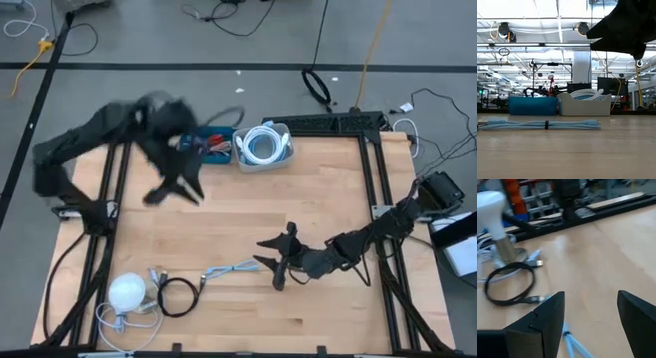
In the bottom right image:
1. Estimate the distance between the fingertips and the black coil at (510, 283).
About 31.0 centimeters.
